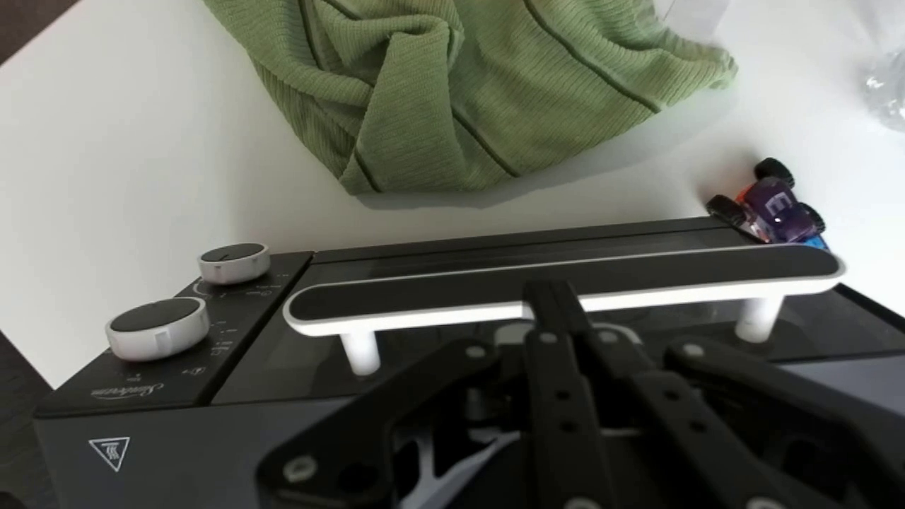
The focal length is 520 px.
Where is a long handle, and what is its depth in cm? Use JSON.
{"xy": [423, 296], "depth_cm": 19.1}
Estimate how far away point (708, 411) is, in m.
0.093
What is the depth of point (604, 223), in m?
0.390
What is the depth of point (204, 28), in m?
0.364
